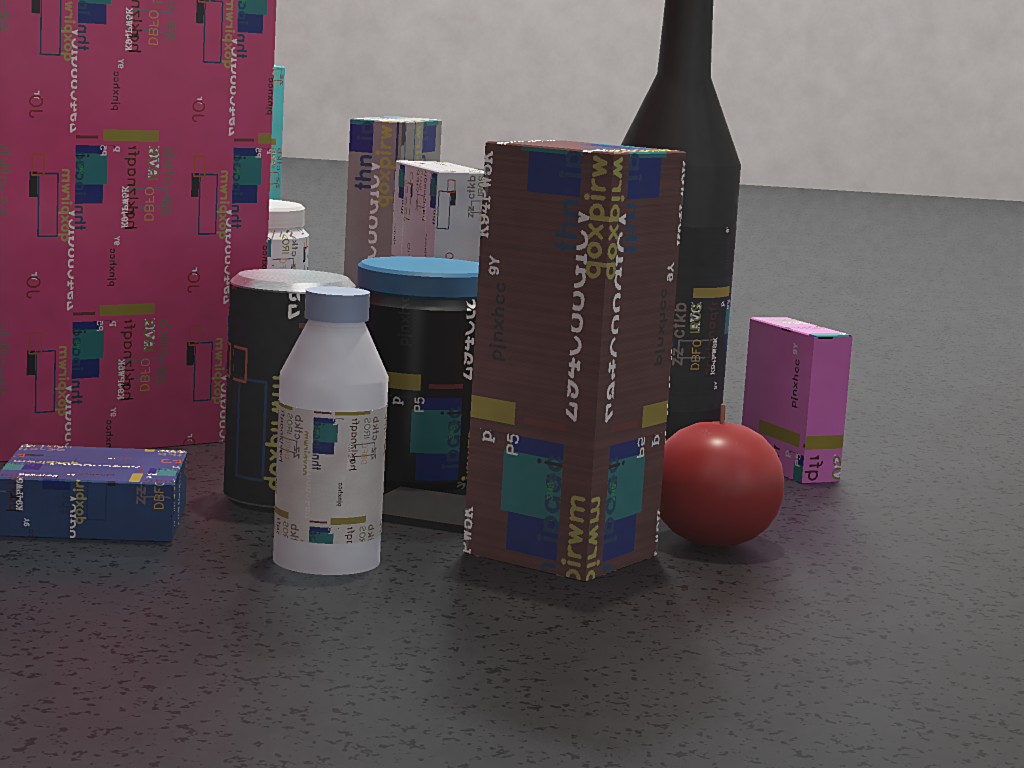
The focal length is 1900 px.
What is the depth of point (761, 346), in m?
1.173
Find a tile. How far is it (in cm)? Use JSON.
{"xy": [425, 509], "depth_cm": 100.4}
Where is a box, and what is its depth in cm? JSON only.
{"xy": [93, 493], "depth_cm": 91.8}
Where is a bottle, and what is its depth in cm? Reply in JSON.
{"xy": [331, 440], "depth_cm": 87.4}
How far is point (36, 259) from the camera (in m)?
1.064
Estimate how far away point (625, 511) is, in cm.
92.0
